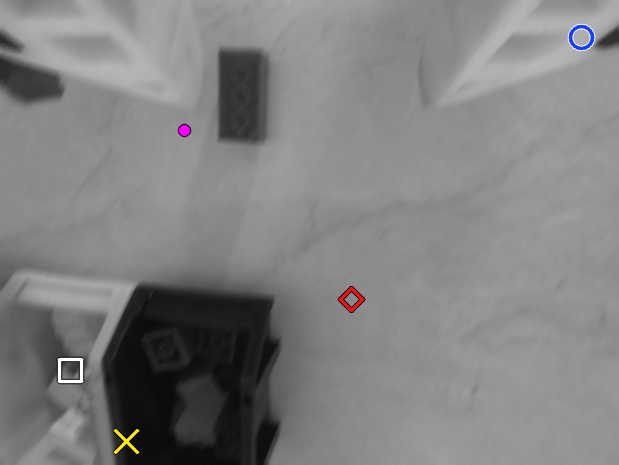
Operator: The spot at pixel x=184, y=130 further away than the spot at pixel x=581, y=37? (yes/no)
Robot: yes
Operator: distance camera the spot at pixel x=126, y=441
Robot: 309 mm
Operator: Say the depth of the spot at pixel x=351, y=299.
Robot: 321 mm
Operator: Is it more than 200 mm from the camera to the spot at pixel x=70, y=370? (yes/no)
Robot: yes
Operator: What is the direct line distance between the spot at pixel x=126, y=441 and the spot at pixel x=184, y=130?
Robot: 259 mm
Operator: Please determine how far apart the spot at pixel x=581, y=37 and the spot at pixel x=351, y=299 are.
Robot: 275 mm
